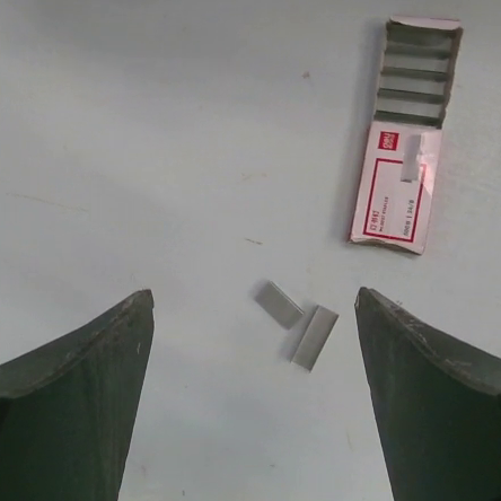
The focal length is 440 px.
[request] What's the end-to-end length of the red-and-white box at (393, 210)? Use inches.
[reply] 5.2
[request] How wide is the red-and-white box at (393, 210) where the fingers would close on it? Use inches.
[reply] 1.5
